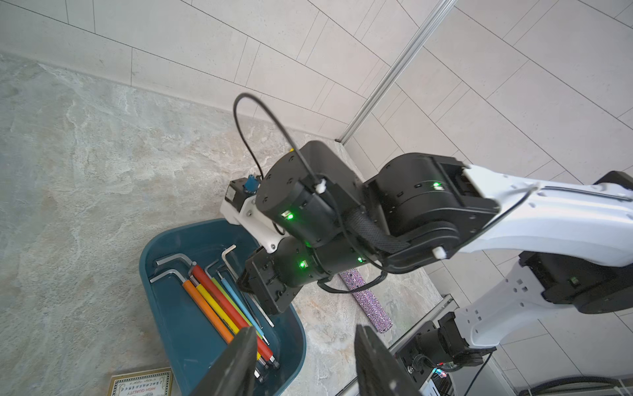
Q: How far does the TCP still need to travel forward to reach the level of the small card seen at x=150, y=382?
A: ~0.072 metres
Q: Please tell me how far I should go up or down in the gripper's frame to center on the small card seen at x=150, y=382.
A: down 0.183 metres
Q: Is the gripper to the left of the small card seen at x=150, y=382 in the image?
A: no
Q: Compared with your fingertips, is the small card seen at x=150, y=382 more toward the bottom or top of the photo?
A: bottom
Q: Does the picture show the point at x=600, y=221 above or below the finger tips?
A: above
